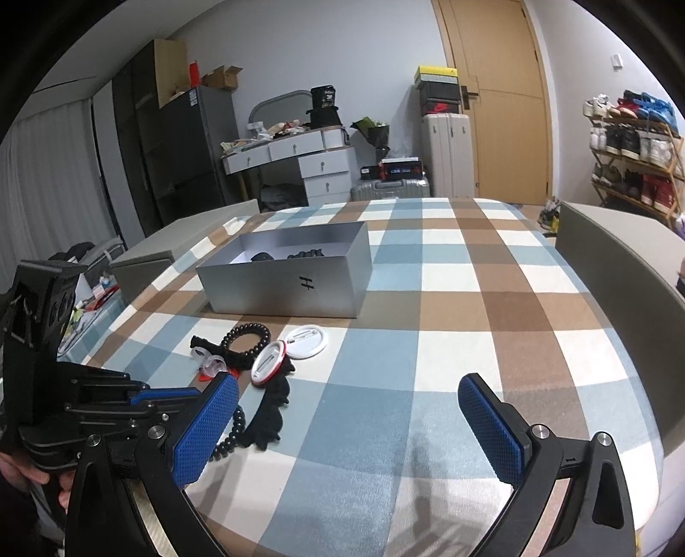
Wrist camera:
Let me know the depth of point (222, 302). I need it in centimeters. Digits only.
28.2
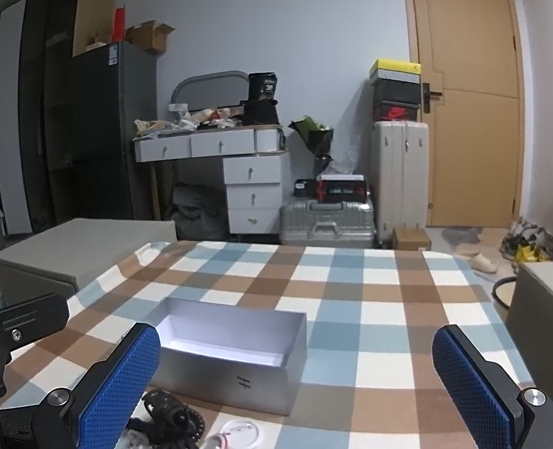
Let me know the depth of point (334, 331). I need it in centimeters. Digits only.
41.0
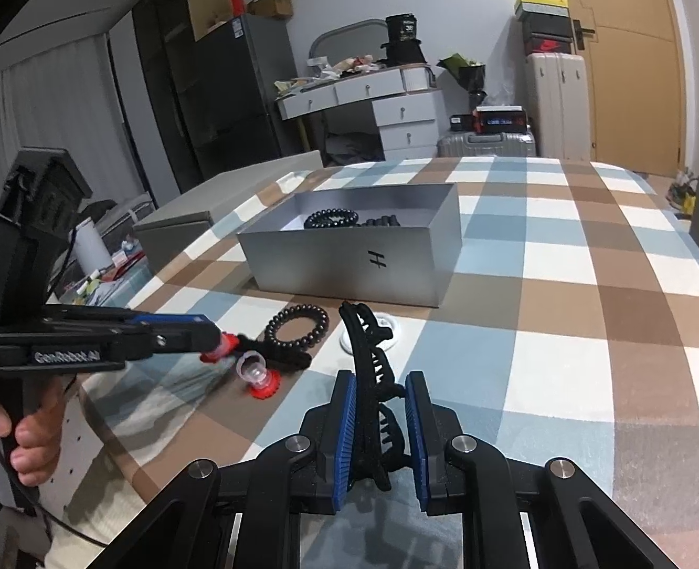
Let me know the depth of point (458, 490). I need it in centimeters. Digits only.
6.2
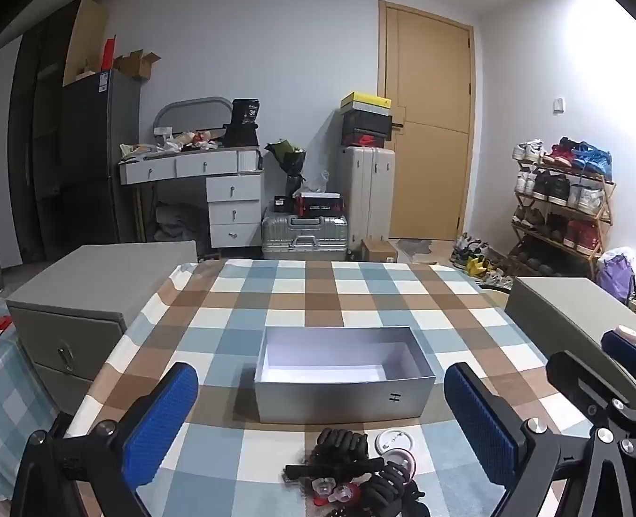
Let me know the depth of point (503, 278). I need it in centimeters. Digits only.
149.8
